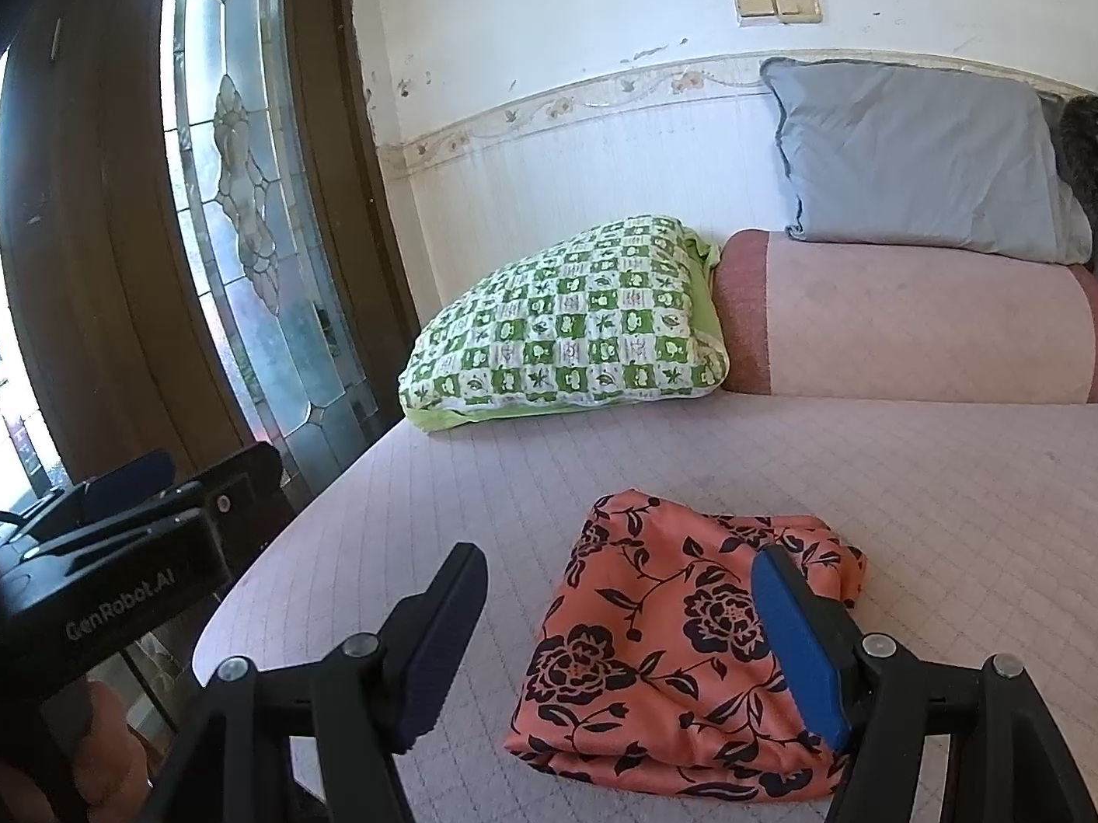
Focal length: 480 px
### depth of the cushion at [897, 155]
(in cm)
64.3 cm.

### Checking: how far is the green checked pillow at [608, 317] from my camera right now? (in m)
0.690 m.

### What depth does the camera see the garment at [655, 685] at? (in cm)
28.7 cm.

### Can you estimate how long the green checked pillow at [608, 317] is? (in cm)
51.1 cm.

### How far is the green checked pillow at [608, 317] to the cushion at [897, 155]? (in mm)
600 mm.

